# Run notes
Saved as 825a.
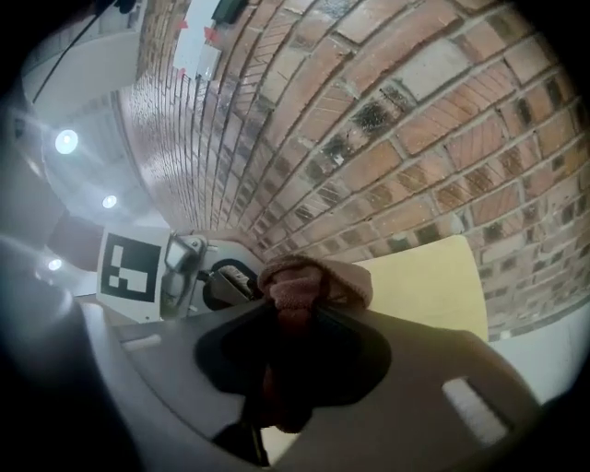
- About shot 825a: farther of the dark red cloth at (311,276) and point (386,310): Point (386,310)
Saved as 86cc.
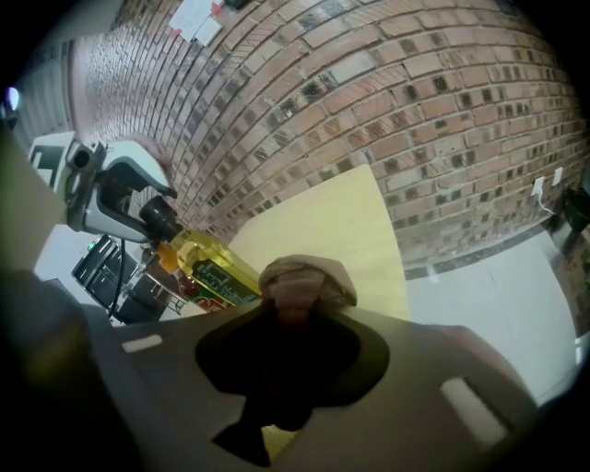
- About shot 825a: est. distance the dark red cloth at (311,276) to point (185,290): 5.3 in
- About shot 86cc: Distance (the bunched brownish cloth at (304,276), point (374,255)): 4.5 in
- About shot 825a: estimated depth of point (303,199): 13.5 in
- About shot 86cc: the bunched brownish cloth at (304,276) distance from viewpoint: 3.6 in
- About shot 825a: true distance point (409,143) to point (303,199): 9.9 in
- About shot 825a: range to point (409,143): 6.2 in
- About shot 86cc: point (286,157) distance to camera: 17.4 in
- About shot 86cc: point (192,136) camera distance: 17.8 in
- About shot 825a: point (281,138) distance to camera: 10.5 in
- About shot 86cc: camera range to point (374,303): 4.7 in
